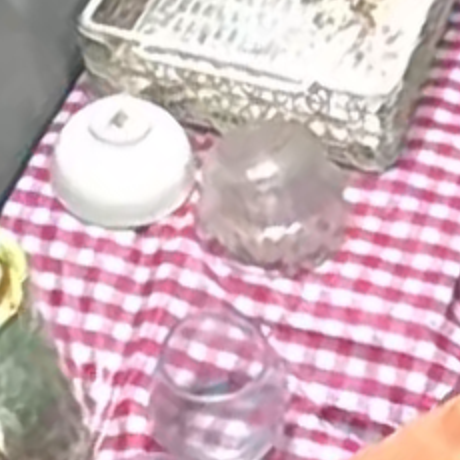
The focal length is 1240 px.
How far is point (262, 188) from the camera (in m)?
0.89
